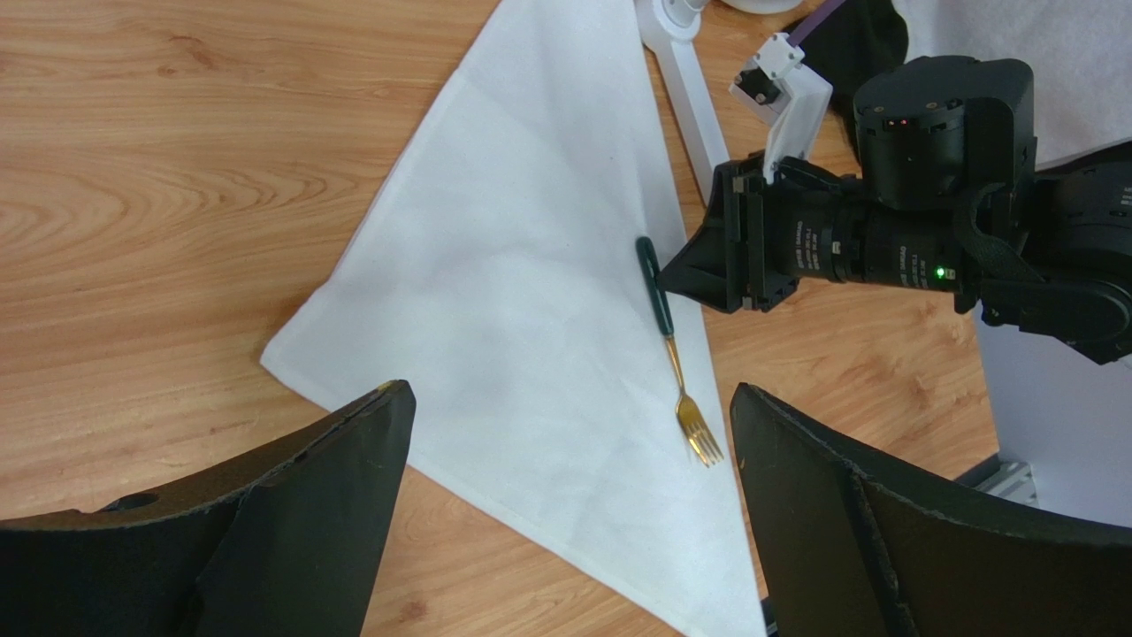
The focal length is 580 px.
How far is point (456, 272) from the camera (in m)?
0.388
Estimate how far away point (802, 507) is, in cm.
10.2
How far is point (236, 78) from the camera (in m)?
0.332
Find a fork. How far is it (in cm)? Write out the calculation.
Location: (678, 358)
Opposite edges: (635, 243), (710, 466)
Span in the image = sqrt((710 - 635)**2 + (466 - 243)**2) = 235 px
True span ~ 19.7 cm
Distance from the camera = focal length * true span / span in the image = 580 * 19.7 / 235 = 48.6 cm
